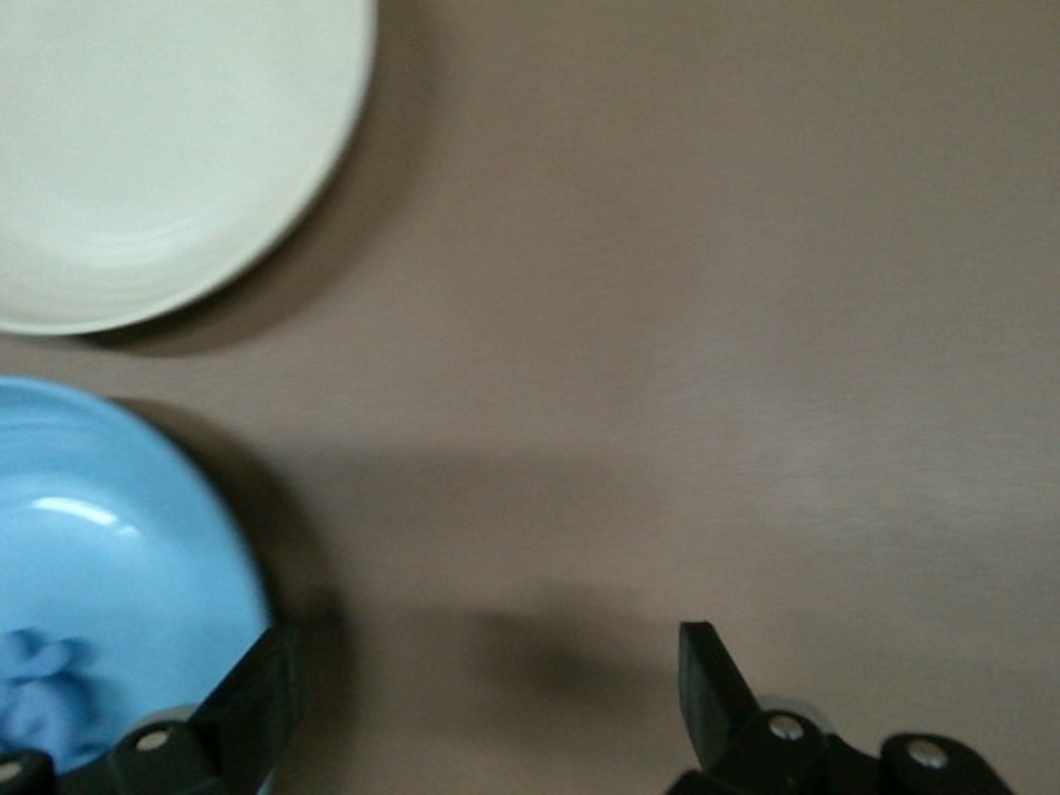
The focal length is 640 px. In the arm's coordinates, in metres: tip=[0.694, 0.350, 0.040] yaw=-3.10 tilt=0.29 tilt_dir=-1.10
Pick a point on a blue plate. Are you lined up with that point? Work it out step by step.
Blue plate: pixel (126, 563)
Spot straight below the gripper: (515, 605)
Gap right in the picture ≈ -0.132 m
Gap up in the picture ≈ 0.013 m
Picture right, in the arm's axes = (cos(yaw), sin(yaw)) = (cos(-3.10), sin(-3.10)) = (-0.999, -0.042)
Picture up, in the arm's axes = (-sin(yaw), cos(yaw)) = (0.042, -0.999)
Move = gap right × picture right + gap up × picture up = -0.132 × (-0.999, -0.042) + 0.013 × (0.042, -0.999) = (0.132, -0.007) m
Goal = tip + move = (0.694, 0.350) + (0.132, -0.007) = (0.826, 0.343) m
Distance to move = √(0.132² + (-0.007)²) = 0.132 m
Lined up (within 0.02 m)? 0.132 ≥ 0.02, so no
